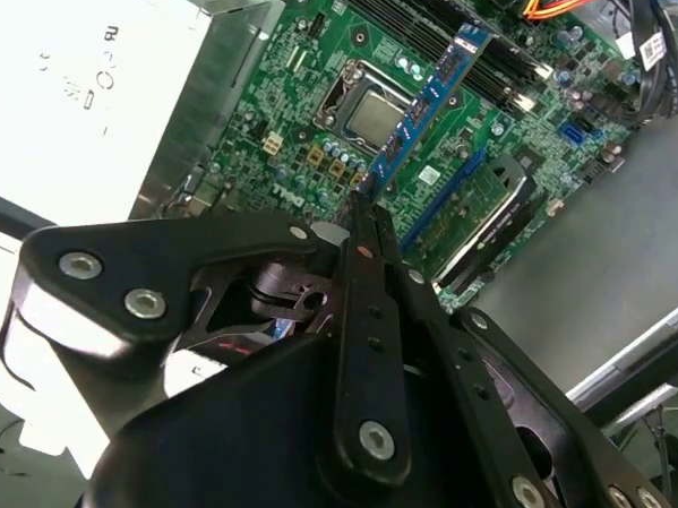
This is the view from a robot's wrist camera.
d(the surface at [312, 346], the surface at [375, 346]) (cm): 1.2
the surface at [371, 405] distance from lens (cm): 7.2
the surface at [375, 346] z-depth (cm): 8.9
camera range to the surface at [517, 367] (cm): 11.1
